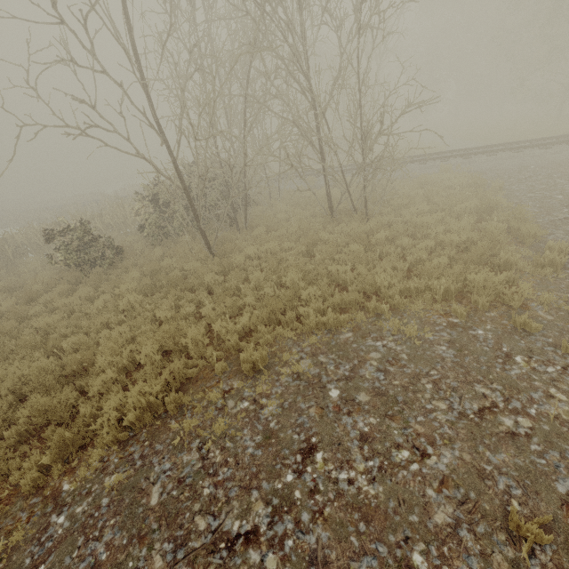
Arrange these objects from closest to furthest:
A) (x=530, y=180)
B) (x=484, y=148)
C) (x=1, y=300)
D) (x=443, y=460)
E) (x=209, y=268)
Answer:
1. (x=443, y=460)
2. (x=209, y=268)
3. (x=1, y=300)
4. (x=530, y=180)
5. (x=484, y=148)

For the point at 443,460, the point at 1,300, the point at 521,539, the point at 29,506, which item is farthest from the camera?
the point at 1,300

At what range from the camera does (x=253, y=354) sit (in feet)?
17.7

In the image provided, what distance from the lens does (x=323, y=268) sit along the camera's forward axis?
299 inches

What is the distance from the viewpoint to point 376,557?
113 inches

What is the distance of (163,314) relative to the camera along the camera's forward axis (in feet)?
23.1

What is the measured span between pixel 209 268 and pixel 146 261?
372 centimetres

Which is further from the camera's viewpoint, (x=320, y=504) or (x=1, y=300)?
(x=1, y=300)

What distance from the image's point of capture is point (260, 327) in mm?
6184

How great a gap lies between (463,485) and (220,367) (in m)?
4.03

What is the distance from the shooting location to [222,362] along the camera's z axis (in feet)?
18.4

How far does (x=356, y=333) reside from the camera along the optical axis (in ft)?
19.1

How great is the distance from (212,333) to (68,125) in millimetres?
6866

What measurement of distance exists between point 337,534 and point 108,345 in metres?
5.51

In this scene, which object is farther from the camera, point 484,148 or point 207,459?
point 484,148

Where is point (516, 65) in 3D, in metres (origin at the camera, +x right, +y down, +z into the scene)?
(16.73, -15.83, 20.55)

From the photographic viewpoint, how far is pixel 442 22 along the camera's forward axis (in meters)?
31.9

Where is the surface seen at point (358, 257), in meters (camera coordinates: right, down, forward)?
(2.05, -0.75, 7.84)

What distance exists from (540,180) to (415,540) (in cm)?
1430

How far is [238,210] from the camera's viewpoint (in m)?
12.5

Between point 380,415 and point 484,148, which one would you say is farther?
point 484,148
